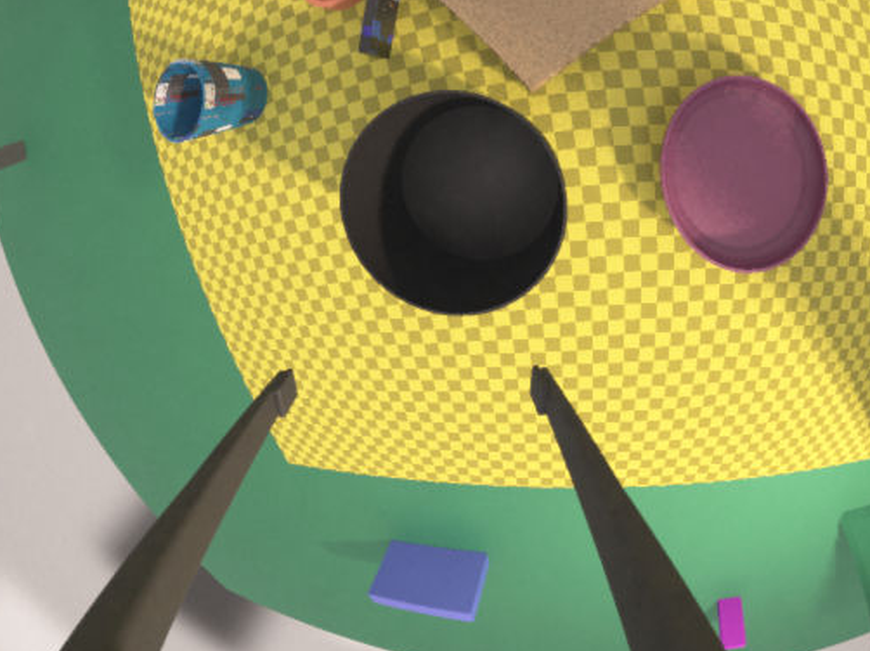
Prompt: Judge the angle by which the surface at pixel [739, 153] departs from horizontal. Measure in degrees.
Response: 0

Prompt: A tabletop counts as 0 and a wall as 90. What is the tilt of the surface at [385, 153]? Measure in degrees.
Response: 88

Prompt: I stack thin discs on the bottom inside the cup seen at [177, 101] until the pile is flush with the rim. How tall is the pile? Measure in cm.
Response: 6.7

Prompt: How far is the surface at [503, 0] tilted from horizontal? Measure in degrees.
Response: 0

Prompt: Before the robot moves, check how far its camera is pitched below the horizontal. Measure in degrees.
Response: 57

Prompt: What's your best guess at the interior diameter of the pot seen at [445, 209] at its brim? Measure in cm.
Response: 10.6

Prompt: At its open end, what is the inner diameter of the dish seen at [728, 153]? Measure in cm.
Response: 11.9

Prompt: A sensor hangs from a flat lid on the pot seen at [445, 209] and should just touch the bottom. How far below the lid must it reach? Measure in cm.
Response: 7.8

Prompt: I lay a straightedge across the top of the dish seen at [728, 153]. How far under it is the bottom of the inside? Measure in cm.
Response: 1.6

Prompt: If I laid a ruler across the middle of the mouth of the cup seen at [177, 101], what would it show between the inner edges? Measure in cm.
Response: 5.4

